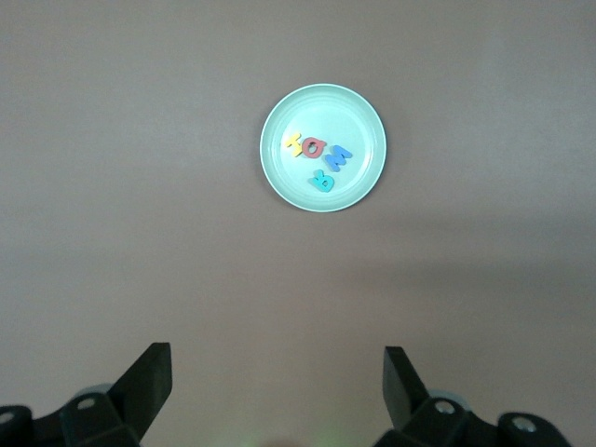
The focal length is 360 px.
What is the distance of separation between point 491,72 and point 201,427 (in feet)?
2.649

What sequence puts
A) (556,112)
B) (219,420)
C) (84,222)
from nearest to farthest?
1. (556,112)
2. (84,222)
3. (219,420)

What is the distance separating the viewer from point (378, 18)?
0.559 meters

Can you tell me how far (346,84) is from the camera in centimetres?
57.7

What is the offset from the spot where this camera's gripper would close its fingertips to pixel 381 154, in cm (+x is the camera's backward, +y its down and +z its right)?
(-40.6, -17.8, 13.7)

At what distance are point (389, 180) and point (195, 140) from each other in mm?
331

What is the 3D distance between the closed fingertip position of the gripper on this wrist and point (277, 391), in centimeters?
56.0

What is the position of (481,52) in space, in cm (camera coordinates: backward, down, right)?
(-56.0, -27.4, 28.3)

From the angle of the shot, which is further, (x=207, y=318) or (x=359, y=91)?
(x=207, y=318)

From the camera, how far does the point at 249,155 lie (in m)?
0.602

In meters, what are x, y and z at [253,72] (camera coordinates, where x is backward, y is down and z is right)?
(-0.580, -0.251, -0.076)

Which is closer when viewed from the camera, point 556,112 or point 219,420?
point 556,112

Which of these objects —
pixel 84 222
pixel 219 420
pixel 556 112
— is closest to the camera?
pixel 556 112

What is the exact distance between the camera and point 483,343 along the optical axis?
637mm

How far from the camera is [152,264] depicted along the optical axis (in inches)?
25.19

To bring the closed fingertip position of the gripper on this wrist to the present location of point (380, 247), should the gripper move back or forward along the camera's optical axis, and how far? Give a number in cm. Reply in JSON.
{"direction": "forward", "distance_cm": 45.3}

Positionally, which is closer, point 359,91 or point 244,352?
point 359,91

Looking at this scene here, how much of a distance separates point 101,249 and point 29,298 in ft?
0.573

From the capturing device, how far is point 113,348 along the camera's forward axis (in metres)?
0.669

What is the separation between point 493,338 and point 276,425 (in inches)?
16.87

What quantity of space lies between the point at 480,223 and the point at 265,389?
1.590ft

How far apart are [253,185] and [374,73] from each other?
267 mm

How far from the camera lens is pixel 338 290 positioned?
2.075 ft

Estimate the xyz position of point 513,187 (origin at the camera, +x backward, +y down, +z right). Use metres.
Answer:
(-0.591, -0.066, 0.351)

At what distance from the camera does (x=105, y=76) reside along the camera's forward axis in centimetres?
59.0

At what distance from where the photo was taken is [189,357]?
0.665 m

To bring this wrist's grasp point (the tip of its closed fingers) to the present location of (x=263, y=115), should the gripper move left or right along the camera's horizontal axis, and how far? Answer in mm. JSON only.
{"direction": "left", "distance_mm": 52}
